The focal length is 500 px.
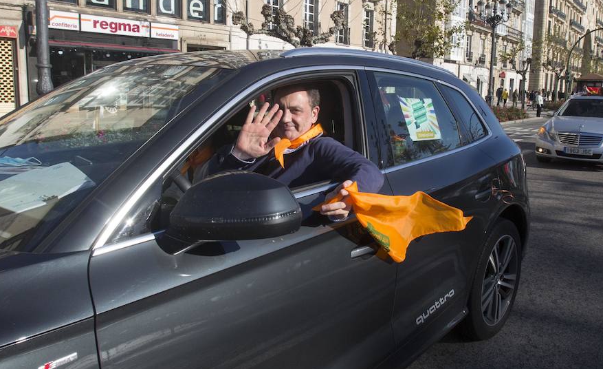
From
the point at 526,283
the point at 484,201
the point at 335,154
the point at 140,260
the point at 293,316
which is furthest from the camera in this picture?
the point at 526,283

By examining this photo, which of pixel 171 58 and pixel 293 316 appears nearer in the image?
pixel 293 316

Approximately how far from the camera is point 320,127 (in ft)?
7.57

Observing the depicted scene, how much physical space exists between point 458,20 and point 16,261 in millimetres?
42995

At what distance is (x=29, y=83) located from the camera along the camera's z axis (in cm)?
1829

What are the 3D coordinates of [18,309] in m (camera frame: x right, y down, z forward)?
(-0.63, 0.28, 1.22)

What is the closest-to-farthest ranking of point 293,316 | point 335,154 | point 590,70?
point 293,316 → point 335,154 → point 590,70

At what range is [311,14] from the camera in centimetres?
2719

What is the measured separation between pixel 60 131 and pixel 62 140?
10cm

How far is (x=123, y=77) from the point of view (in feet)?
7.45

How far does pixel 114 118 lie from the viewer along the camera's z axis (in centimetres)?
205

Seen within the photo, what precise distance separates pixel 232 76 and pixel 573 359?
8.32 feet

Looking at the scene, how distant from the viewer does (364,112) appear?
2.23 metres

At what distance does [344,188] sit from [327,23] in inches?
1091

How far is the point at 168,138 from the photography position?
5.25 feet

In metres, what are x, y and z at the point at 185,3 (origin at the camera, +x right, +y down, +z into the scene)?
(-4.95, -7.81, 21.60)

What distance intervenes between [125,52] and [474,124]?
752 inches

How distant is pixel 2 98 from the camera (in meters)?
18.0

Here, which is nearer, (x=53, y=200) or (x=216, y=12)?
(x=53, y=200)

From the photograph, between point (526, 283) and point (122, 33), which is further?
point (122, 33)

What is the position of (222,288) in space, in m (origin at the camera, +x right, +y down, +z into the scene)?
(-0.22, 0.30, 1.51)

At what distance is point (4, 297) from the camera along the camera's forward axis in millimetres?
1232

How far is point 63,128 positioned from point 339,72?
3.79 feet
